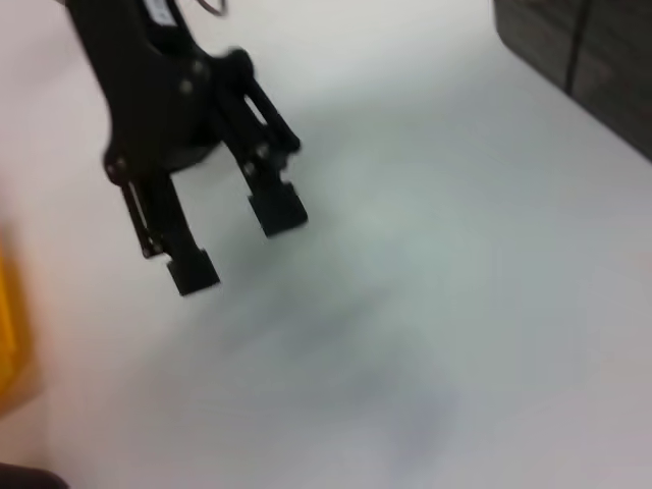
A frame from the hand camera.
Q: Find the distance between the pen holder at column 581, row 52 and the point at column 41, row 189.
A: Approximately 36.3 cm.
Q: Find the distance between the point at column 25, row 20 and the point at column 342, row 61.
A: Approximately 32.1 cm.
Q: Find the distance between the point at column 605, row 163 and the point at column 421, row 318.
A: Approximately 12.3 cm.
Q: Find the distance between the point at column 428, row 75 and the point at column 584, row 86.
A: Approximately 9.4 cm.
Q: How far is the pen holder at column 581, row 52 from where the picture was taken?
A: That's 30.4 cm.
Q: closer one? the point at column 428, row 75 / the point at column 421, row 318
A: The point at column 421, row 318 sits closer.
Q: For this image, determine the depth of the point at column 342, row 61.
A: Maybe 40.9 cm.
